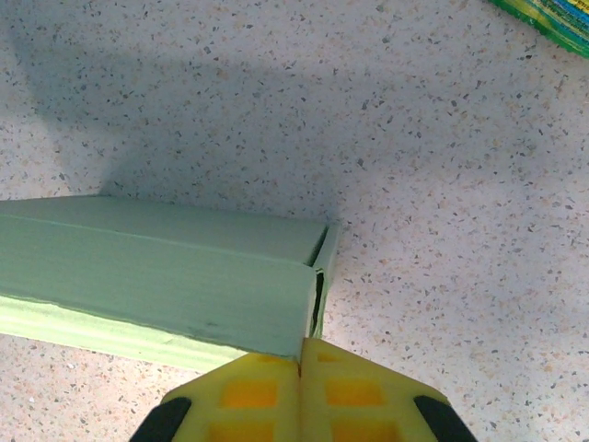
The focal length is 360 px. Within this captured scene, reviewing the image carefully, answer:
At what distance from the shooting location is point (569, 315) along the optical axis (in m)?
0.20

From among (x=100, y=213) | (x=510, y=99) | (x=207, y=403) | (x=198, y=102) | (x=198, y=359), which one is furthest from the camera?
(x=198, y=102)

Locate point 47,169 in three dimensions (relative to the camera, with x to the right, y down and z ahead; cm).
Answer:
(-16.2, -3.6, 23.2)

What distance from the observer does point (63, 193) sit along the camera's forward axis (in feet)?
0.76

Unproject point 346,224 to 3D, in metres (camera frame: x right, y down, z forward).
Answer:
(0.029, 0.000, 0.209)

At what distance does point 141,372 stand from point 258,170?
0.503 ft

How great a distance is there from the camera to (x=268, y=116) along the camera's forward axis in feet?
0.69

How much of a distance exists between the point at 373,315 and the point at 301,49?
159 millimetres

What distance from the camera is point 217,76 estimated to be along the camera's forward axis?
212 millimetres

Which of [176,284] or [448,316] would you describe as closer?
[176,284]

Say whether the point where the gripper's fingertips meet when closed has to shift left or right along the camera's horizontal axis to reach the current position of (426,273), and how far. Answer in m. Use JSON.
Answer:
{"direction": "right", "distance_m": 0.073}

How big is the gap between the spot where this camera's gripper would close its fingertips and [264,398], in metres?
0.02

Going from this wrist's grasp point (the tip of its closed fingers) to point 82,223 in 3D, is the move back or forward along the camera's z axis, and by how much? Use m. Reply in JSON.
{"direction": "forward", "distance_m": 0.041}

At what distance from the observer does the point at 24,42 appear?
0.745 feet

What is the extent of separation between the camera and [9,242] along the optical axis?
0.12m

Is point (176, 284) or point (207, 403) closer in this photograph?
point (207, 403)

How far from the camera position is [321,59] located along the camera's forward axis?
0.665 feet

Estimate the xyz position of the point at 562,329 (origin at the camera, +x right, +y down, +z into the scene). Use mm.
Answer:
(148, 58, 197)

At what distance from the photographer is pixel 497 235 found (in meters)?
0.20

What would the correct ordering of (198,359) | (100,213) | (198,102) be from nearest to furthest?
(198,359), (100,213), (198,102)

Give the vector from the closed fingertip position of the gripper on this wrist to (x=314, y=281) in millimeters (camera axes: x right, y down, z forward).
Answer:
(4, -18, 16)

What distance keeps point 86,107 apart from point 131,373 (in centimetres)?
17.4

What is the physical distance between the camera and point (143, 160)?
0.730ft

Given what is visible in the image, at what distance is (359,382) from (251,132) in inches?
6.67

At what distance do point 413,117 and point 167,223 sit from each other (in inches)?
5.56

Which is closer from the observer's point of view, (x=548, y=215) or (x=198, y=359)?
(x=198, y=359)

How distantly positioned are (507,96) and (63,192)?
0.27 meters
